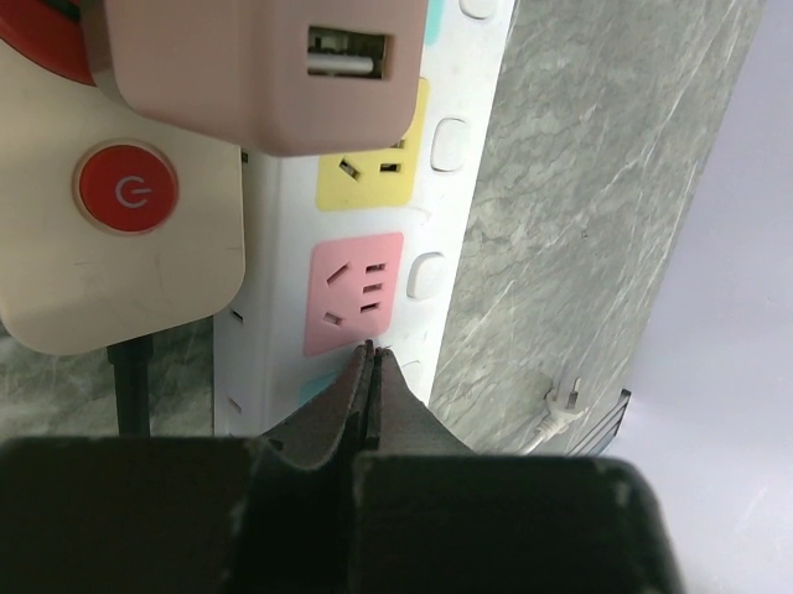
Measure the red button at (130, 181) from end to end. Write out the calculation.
True size ≈ 1.5 cm
Endpoints: (109, 225), (147, 150)
Size in the image = √((147 − 109)² + (225 − 150)²) = 84 px
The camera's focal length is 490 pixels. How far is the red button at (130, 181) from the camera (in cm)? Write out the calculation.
Distance = focal length × true size ÷ size in the image = 490 × 1.5 ÷ 84 = 8.8 cm
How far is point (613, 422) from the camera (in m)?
0.643
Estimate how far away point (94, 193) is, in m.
0.082
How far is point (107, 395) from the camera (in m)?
0.129
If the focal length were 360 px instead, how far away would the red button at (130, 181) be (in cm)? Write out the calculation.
Distance = focal length × true size ÷ size in the image = 360 × 1.5 ÷ 84 = 6.4 cm
